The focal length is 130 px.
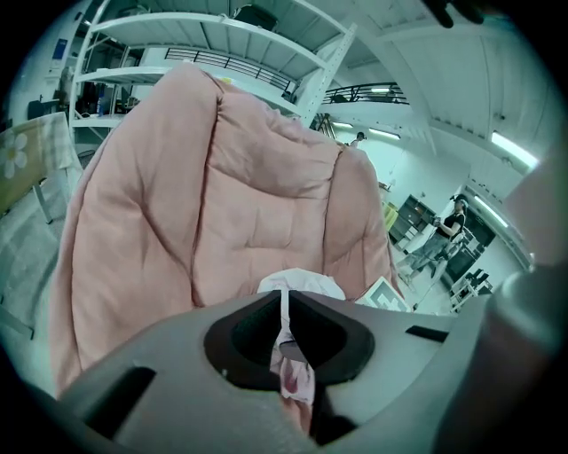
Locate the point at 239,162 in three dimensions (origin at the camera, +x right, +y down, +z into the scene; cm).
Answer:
(-9.1, -12.9, 25.2)

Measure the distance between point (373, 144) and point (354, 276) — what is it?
473.3 cm

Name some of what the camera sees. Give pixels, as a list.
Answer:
- cloth (301,282)

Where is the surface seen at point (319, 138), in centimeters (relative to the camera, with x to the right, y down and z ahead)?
(10.0, -24.2, 32.8)

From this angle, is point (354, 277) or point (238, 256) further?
point (354, 277)

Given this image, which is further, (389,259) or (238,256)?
(389,259)

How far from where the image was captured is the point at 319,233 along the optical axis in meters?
0.383

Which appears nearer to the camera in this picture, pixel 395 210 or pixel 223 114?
pixel 223 114

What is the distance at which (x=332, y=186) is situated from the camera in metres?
0.391

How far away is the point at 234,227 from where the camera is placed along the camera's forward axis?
26.9 centimetres

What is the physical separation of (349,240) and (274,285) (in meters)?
0.246

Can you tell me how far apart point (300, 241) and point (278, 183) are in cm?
16.2

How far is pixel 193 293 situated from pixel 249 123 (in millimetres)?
365

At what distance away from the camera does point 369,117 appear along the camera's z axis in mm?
2886

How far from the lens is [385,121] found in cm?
257.0

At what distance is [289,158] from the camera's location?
291 millimetres

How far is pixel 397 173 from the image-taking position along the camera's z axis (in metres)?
2.843

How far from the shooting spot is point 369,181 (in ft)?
1.179
